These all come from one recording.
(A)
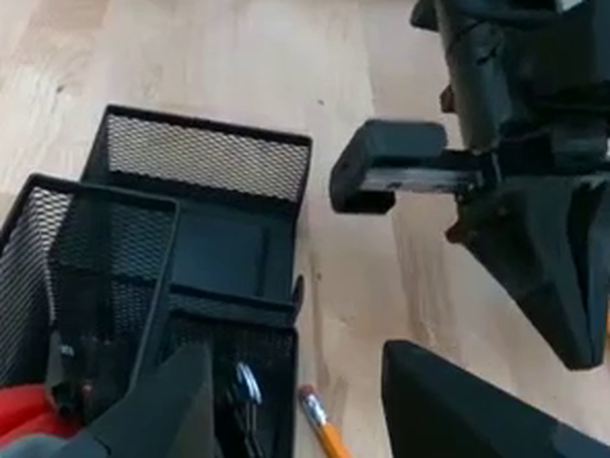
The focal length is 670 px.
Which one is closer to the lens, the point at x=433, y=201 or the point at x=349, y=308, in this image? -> the point at x=349, y=308
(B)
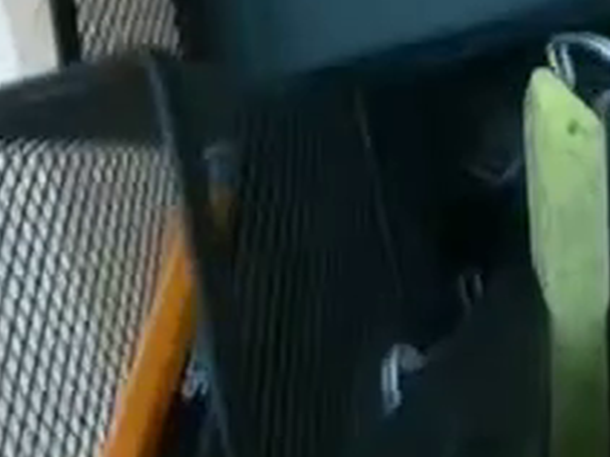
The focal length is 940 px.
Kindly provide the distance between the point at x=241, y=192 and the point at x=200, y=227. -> 13 mm
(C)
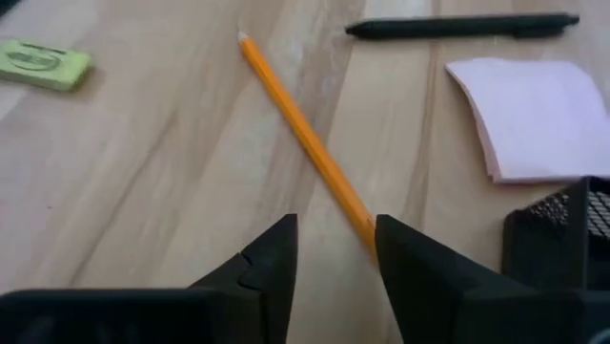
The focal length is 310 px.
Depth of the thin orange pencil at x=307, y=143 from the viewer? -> 135 mm
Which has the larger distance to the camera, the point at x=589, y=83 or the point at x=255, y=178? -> the point at x=589, y=83
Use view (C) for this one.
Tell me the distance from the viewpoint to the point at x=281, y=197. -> 127 mm
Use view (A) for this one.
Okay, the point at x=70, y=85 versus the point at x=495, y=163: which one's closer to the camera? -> the point at x=495, y=163
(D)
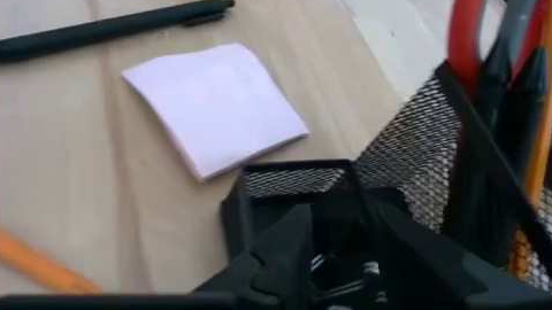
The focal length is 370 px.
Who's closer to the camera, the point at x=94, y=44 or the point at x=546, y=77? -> the point at x=546, y=77
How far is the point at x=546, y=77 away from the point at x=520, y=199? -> 39 mm
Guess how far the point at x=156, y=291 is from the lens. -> 145 mm
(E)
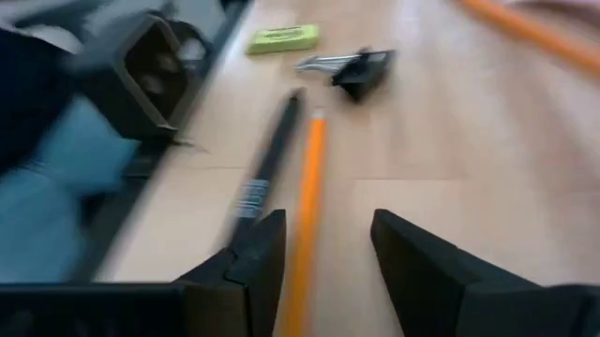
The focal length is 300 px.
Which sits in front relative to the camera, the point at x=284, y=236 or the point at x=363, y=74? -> the point at x=284, y=236
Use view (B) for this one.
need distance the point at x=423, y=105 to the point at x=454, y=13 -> 24 mm
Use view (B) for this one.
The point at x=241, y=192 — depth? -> 135 mm
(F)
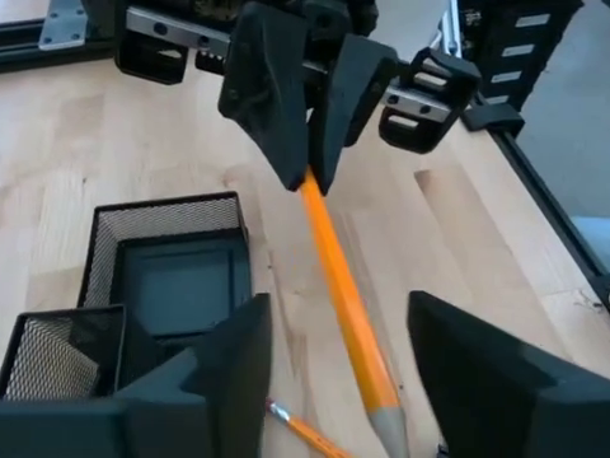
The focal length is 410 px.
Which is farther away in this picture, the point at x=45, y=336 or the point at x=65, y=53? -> the point at x=65, y=53
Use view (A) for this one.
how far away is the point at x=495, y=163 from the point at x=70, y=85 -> 256 mm
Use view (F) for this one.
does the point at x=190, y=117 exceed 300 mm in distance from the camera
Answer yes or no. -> yes
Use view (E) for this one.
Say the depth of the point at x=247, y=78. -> 168 mm
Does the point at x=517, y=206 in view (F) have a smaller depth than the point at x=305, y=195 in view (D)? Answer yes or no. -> no
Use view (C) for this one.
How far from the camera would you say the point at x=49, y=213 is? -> 118 mm
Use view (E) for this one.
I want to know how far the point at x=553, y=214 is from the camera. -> 94 mm
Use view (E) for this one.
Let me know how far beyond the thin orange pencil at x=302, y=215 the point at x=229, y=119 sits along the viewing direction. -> 41 mm
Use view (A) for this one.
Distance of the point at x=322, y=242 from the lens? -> 355 mm
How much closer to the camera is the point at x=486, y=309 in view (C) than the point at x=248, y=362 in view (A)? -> 217 mm
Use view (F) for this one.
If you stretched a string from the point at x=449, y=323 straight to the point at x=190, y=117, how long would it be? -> 387 mm
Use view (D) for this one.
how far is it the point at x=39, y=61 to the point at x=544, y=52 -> 207 mm
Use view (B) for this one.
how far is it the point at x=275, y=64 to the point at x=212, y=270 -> 101 mm
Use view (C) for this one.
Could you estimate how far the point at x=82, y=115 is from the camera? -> 140 mm
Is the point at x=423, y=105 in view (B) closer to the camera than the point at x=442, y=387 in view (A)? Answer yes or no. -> no
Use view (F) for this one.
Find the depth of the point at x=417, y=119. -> 241 mm
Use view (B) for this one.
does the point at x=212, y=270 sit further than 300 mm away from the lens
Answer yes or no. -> no
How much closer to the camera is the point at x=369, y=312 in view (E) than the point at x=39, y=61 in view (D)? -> 96 mm
